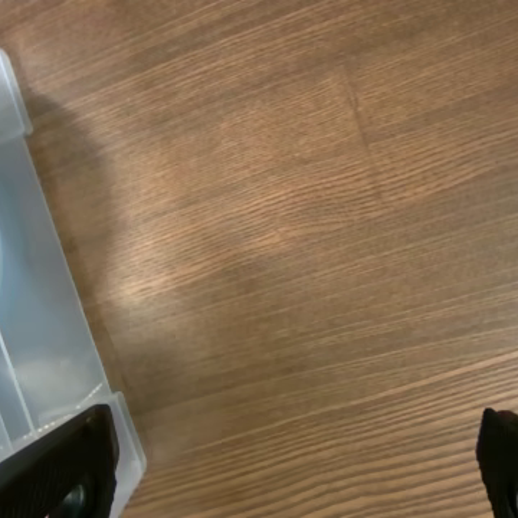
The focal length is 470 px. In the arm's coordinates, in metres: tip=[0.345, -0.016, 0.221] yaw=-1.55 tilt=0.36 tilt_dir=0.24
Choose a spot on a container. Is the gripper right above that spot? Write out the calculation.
Container: at (12, 333)
Where the gripper would land: (339, 282)
Error right in the image: about -0.181 m
Error up in the image: about -0.021 m
Image right, in the arm's axes = (cos(yaw), sin(yaw)) = (cos(-1.55), sin(-1.55)) = (0.021, -1.000)
Image up, in the arm's axes = (-sin(yaw), cos(yaw)) = (1.000, 0.021)
Move = error right * image right + error up * image up = -0.181 * (0.021, -1.000) + (-0.021) * (1.000, 0.021) = (-0.025, 0.181) m
Goal = tip + move = (0.345, -0.016) + (-0.025, 0.181) = (0.320, 0.165) m
Distance to move = sqrt((-0.025)^2 + 0.181^2) = 0.183 m
Lined up (within 0.02 m)? 0.183 >= 0.02, so no
